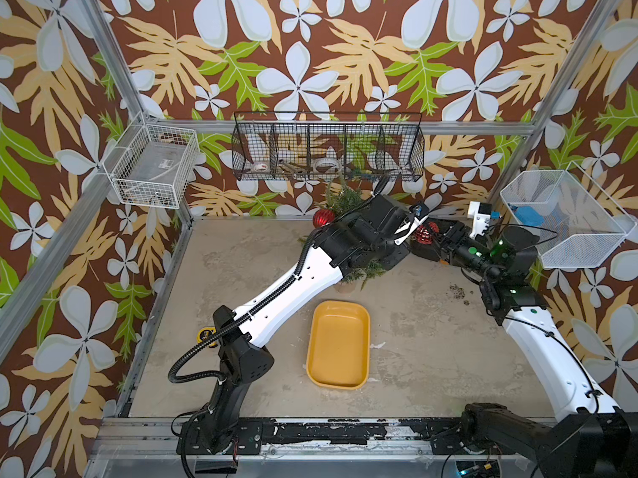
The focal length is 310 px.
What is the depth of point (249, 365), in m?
0.475
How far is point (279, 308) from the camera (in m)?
0.478
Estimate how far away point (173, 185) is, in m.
0.769
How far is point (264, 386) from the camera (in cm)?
83.7
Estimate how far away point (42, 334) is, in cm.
60.2
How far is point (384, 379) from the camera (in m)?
0.845
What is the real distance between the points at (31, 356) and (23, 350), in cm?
2.3
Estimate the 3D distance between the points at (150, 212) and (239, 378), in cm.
74.1
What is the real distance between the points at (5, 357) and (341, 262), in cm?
55.9
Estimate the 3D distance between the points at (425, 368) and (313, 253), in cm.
57.7
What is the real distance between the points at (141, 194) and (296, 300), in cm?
56.9
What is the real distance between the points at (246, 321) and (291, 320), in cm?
7.8
